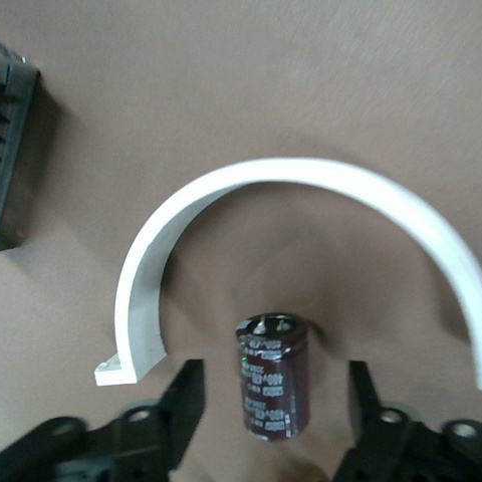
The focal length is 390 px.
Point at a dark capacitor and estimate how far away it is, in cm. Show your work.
Position in the image: (271, 398)
Edge pixels: (270, 313), (280, 439)
Span in the image = √((280 - 270)² + (439 - 313)²) = 126 px
True span ≈ 5.0 cm
Distance = focal length · true span / span in the image = 390 · 5.0 / 126 = 15.5 cm
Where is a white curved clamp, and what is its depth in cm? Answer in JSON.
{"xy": [306, 179], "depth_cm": 13.6}
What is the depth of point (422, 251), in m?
0.152
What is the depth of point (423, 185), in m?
0.146
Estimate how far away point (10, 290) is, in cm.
22.4
